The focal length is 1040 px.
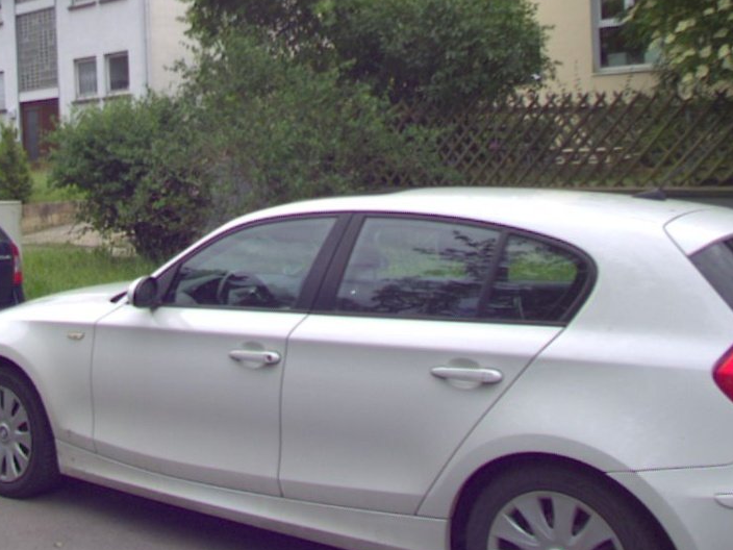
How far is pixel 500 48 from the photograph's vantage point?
12.1 metres

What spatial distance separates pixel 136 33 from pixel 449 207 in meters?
18.3

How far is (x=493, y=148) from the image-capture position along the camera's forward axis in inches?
479

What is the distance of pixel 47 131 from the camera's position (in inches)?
1226

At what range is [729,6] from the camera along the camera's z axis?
10.5m

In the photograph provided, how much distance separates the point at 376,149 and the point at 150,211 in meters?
3.03

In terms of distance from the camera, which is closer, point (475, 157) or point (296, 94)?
point (475, 157)

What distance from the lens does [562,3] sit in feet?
70.1

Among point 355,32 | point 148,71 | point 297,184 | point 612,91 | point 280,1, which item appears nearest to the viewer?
point 297,184

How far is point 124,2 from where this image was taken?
28.8 meters

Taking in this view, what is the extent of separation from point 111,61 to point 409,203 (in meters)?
18.8

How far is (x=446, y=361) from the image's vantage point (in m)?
4.53

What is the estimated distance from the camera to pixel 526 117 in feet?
41.0

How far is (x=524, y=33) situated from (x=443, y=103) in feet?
4.59

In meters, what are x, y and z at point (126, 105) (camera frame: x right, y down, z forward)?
(-7.15, -4.88, 30.17)

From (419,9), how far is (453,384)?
41.1ft

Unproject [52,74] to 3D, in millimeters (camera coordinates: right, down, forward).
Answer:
(-9674, -6009, 30774)

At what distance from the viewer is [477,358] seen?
15.1 feet

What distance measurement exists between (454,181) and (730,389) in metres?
9.33

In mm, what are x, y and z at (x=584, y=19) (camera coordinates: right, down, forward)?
(4188, -4903, 21154)

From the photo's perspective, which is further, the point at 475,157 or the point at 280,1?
the point at 280,1

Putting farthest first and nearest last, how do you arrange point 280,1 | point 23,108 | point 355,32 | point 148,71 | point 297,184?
point 23,108
point 148,71
point 280,1
point 355,32
point 297,184

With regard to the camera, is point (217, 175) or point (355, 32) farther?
point (355, 32)
